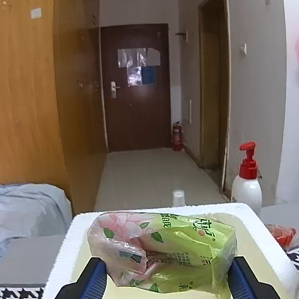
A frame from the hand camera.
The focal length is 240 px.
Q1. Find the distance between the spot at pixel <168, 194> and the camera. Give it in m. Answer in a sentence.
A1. Looking through the camera, the spot at pixel <168, 194> is about 2.34 m away.

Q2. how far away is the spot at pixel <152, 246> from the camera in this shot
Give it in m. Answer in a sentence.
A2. From the viewpoint of this photo, the spot at pixel <152, 246> is 0.10 m away.

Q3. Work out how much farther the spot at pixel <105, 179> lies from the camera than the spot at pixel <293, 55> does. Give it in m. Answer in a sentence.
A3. Relative to the spot at pixel <293, 55>, the spot at pixel <105, 179> is further back by 1.63 m.

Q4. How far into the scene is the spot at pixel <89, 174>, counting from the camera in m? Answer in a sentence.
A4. The depth of the spot at pixel <89, 174> is 2.07 m.

